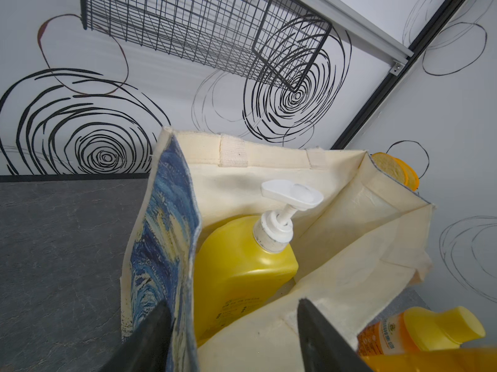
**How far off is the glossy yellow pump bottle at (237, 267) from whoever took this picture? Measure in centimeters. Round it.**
20 cm

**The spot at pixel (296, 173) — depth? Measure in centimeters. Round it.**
28 cm

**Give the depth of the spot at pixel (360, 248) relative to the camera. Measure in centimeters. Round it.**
26 cm

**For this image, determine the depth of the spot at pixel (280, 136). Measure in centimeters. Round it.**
67 cm

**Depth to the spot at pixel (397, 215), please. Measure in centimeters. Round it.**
30 cm

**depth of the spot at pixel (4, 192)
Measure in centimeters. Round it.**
33 cm

